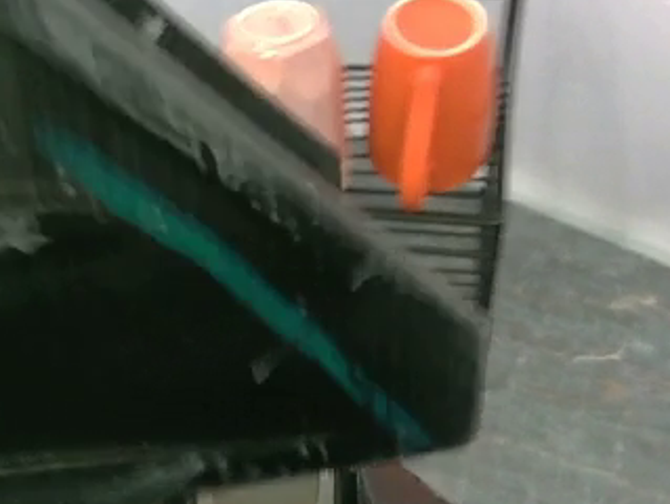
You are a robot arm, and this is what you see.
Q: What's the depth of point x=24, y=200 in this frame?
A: 5.8 centimetres
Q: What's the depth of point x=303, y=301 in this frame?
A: 6.6 centimetres
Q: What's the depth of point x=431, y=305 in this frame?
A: 6.9 centimetres
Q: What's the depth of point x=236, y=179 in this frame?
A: 6.1 centimetres
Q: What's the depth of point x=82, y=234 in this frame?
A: 6.0 centimetres
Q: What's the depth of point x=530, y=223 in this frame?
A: 71.7 centimetres
